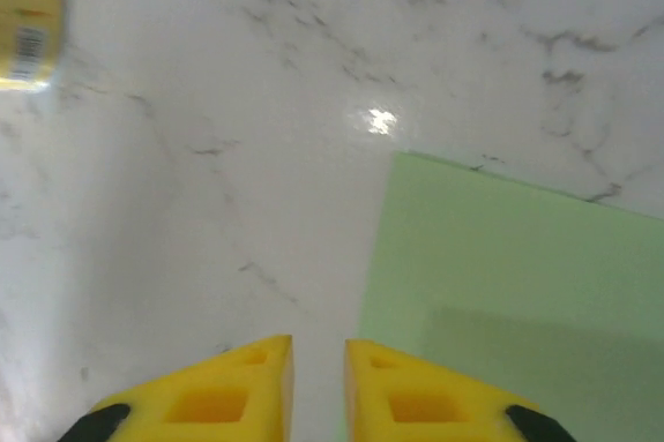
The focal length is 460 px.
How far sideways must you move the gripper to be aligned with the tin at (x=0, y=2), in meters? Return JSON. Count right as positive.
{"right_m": -0.127}

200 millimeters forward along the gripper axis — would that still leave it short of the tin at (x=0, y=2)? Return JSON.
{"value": false}

